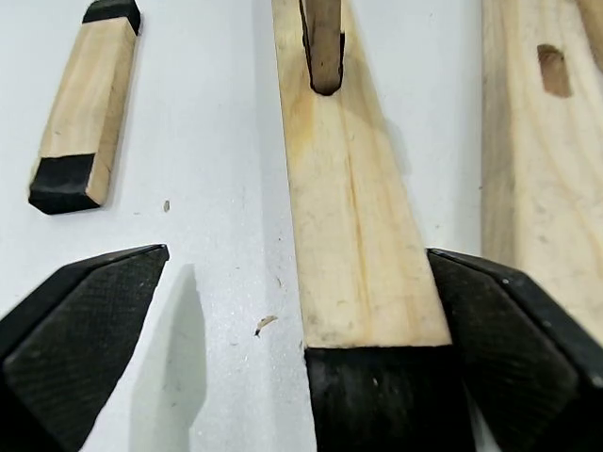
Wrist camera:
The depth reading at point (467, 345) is 7.1 cm.
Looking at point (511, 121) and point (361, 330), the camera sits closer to point (361, 330).
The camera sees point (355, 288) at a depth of 7.8 cm.
